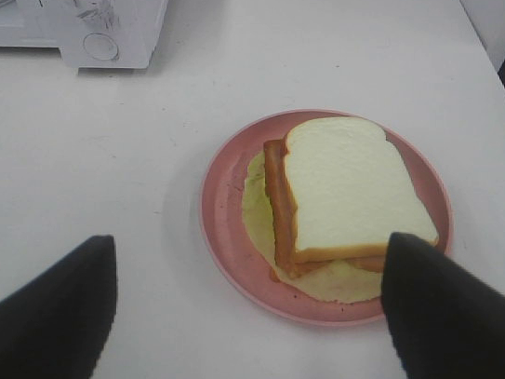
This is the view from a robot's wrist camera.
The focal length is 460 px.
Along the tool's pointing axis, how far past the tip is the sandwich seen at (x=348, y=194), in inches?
8.9 inches.
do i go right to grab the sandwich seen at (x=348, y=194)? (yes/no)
Yes.
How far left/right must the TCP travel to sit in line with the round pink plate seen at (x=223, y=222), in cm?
1.7 centimetres to the left.
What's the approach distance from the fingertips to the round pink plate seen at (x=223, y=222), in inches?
9.6 inches.
